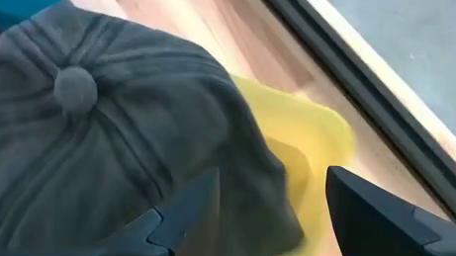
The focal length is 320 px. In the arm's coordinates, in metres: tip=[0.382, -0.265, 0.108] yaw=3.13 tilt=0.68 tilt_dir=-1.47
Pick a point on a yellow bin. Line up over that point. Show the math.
Yellow bin: at (306, 130)
Going straight down, the gripper lands at: (279, 211)
Offset right in the picture ≈ 0.016 m
Offset up in the picture ≈ 0.041 m
Picture right, in the arm's axes = (cos(yaw), sin(yaw)) = (cos(3.13), sin(3.13)) = (-1.000, 0.012)
Picture up, in the arm's axes = (-sin(yaw), cos(yaw)) = (-0.012, -1.000)
Move = offset right × picture right + offset up × picture up = 0.016 × (-1.000, 0.012) + 0.041 × (-0.012, -1.000) = (-0.016, -0.041) m
Target = tip + move = (0.382, -0.265) + (-0.016, -0.041) = (0.366, -0.306) m
Distance to move = √((-0.016)² + (-0.041)²) = 0.044 m
Lined up before the move (within 0.02 m)? 0.044 ≥ 0.02, so no
